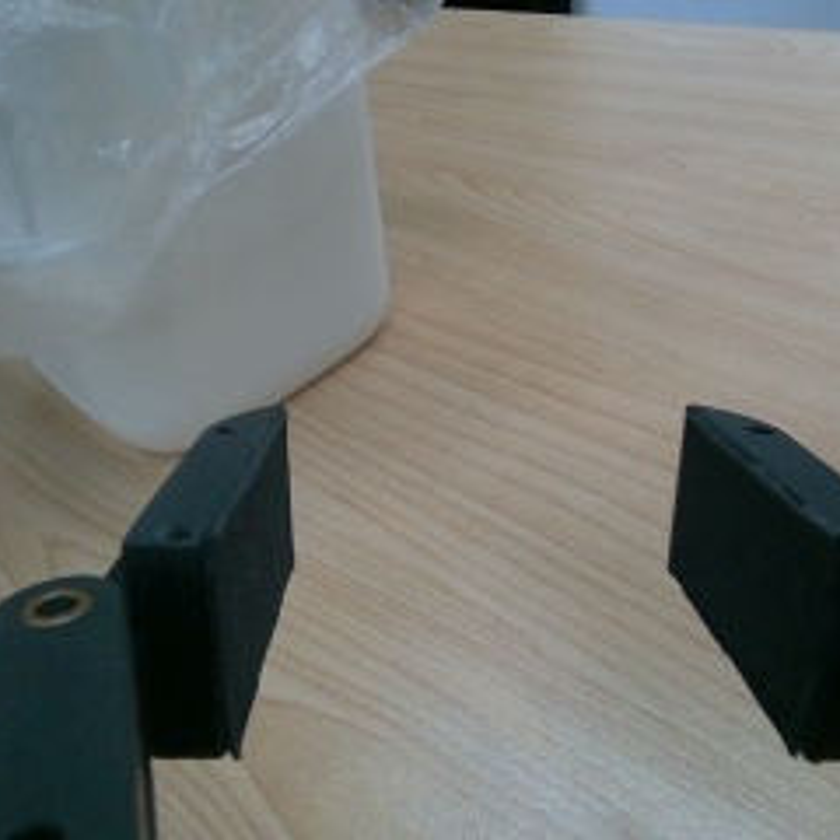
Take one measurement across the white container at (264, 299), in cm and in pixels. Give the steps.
True size ≈ 10.2 cm
Edges: (114, 431), (372, 184)
Size in pixels = √((372 - 114)² + (431 - 184)²) = 357 px
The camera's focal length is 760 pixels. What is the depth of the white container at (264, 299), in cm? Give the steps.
Distance from the camera = focal length × true size / size in pixels = 760 × 10.2 / 357 = 21.7 cm
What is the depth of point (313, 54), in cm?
17.8
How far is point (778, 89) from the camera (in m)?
0.387
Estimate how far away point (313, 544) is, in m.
0.189
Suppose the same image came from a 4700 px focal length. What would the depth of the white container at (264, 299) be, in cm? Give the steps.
Distance from the camera = focal length × true size / size in pixels = 4700 × 10.2 / 357 = 134.3 cm
